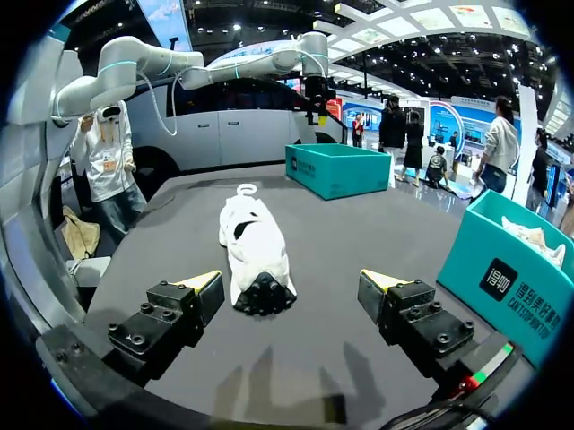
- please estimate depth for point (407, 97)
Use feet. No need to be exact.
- 18 feet
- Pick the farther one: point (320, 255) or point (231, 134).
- Point (231, 134)
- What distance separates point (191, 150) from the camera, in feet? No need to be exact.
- 8 feet
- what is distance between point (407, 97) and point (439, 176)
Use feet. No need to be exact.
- 16 feet
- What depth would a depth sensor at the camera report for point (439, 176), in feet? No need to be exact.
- 10 feet
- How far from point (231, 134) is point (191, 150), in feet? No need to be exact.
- 2 feet
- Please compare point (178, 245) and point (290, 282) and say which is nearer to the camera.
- Point (290, 282)
